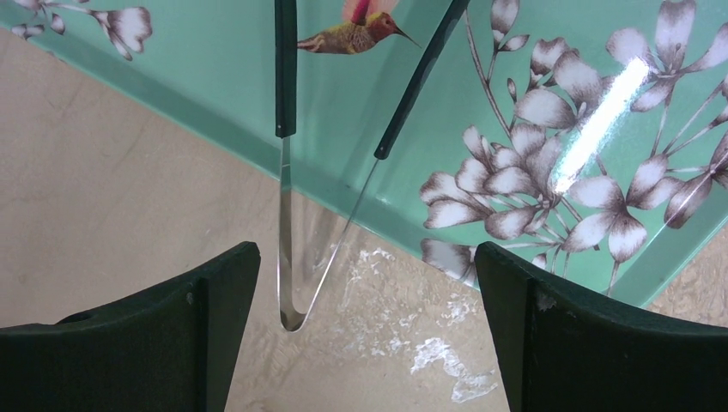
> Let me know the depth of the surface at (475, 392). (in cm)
Approximately 24.9 cm.
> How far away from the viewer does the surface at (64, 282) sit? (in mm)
It's roughly 262 mm from the lens.
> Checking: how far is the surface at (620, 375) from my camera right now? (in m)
Its depth is about 0.064 m.
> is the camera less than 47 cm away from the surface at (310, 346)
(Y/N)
Y
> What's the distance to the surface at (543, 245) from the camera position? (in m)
0.211 m.
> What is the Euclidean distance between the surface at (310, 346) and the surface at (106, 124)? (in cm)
Best guess: 19.0 cm.
